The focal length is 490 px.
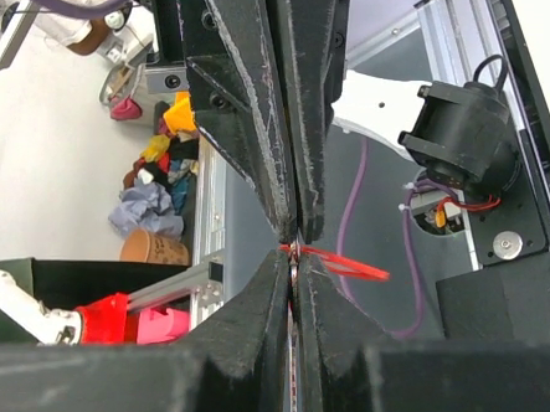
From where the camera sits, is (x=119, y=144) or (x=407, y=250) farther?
(x=119, y=144)

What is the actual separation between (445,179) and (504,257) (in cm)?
10.9

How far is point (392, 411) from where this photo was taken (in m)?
0.033

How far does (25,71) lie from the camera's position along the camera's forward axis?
94.37 inches

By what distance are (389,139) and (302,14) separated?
0.316 meters

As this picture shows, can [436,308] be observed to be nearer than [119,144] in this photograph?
Yes

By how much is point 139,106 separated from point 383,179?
218.3 centimetres

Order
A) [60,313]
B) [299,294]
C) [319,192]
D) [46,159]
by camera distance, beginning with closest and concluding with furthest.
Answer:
[299,294] → [319,192] → [60,313] → [46,159]

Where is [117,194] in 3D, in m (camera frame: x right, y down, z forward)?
(-0.793, -0.060, 2.515)

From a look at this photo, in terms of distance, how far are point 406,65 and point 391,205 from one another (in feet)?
0.675

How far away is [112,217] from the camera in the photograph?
239.1 cm

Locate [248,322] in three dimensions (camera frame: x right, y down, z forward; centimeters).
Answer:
(-0.5, 2.1, 8.9)

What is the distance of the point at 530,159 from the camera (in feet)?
1.615

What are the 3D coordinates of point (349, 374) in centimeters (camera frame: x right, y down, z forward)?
(0.6, 1.4, 4.1)

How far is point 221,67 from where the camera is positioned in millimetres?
174

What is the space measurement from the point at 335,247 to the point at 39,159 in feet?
6.649

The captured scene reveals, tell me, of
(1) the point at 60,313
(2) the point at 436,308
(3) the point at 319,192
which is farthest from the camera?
(1) the point at 60,313

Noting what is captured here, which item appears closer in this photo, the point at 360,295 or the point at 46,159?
the point at 360,295

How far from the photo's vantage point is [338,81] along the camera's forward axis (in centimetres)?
19.7

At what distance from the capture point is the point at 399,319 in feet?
1.788

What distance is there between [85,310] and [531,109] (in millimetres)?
833

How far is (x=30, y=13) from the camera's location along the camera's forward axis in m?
0.754

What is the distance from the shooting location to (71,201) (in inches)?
91.56
